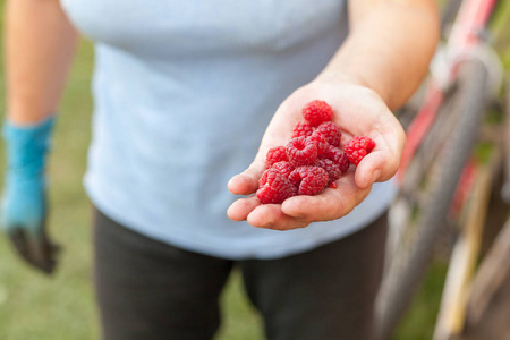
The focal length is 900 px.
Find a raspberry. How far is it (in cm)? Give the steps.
Position in the image: (274, 187)
Opposite edges: (258, 184), (297, 190)
Apparent span = √((297 - 258)² + (190 - 184)²) = 39 px
True span ≈ 2.1 cm
Distance = focal length × true span / apparent span = 900 × 2.1 / 39 = 48.5 cm
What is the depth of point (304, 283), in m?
0.626
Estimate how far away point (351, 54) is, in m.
0.519
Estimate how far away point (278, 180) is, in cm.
48.5
